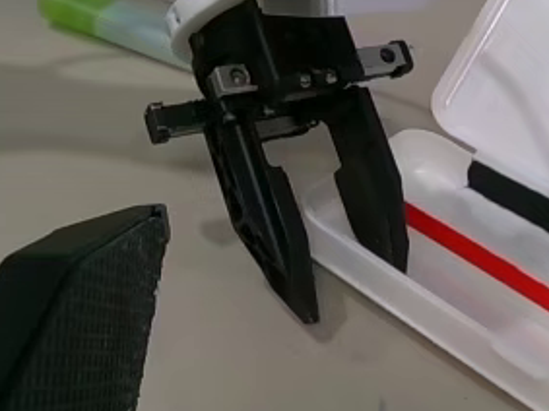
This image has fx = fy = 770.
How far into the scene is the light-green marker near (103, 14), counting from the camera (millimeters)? about 383mm
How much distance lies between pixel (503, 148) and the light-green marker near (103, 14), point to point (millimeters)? about 206mm
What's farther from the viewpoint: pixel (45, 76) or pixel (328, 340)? pixel (45, 76)
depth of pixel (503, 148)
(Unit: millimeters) about 301mm
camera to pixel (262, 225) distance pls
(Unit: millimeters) about 256mm
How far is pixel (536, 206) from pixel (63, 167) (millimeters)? about 189mm
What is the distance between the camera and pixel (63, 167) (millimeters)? about 307mm
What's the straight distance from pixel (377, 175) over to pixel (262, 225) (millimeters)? about 53mm
